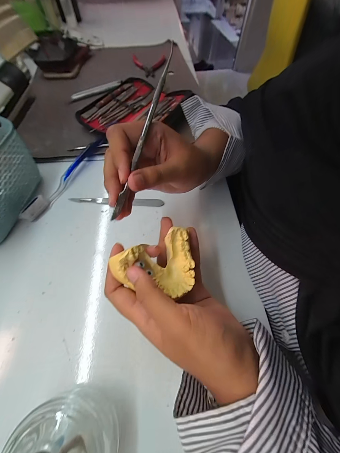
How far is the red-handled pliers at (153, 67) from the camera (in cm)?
53.8
